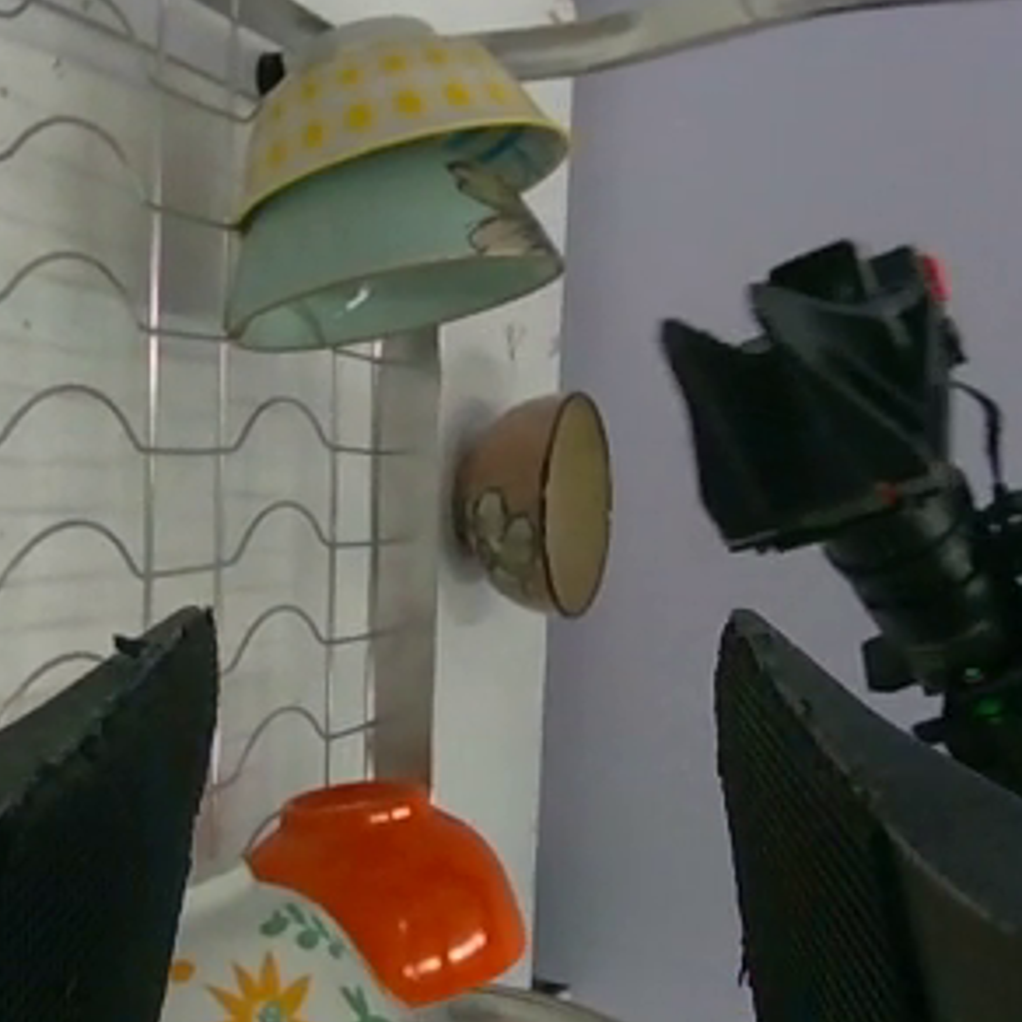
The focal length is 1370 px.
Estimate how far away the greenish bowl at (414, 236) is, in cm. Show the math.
True size: about 10.5 cm
Edge pixels: (232, 289), (524, 205)
Apparent size = sqrt((524 - 232)^2 + (289 - 205)^2) = 304 px
Depth = focal length * true size / apparent size = 1370 * 10.5 / 304 = 47.3 cm
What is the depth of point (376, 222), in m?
0.447
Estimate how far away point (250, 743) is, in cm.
56.6
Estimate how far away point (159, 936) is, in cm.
12.3
